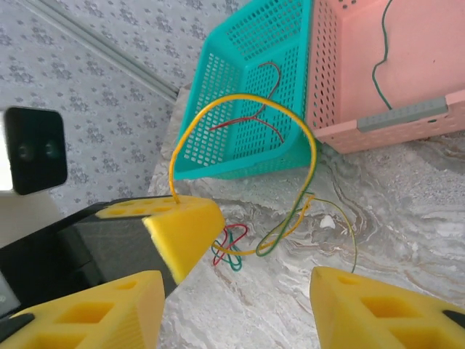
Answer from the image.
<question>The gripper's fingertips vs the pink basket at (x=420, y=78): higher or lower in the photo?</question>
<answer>The gripper's fingertips are lower in the photo.</answer>
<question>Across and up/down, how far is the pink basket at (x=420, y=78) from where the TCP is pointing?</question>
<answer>About 23.9 cm right and 3.1 cm up.</answer>
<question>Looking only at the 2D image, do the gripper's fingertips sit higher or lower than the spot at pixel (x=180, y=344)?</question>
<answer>The gripper's fingertips are higher in the 2D image.</answer>
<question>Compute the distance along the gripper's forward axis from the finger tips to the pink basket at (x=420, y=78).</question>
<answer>Still 30.7 cm.</answer>
